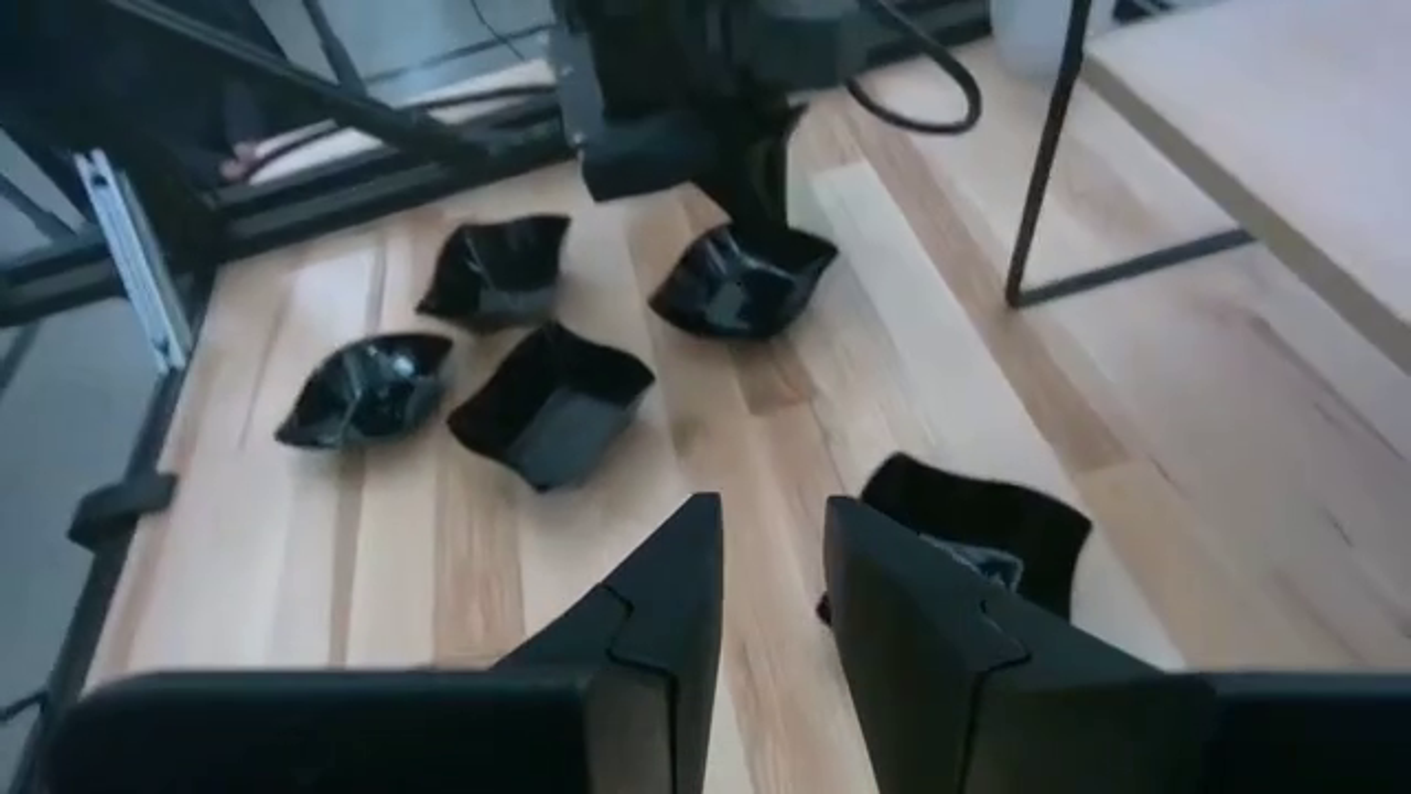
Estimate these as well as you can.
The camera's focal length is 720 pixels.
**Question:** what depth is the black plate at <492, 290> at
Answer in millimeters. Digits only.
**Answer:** 450

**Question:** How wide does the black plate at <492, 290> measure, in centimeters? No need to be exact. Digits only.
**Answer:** 8

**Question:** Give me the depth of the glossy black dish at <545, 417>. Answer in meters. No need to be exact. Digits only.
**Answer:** 0.40

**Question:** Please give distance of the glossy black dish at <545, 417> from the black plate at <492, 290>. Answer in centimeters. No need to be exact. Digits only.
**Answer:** 11

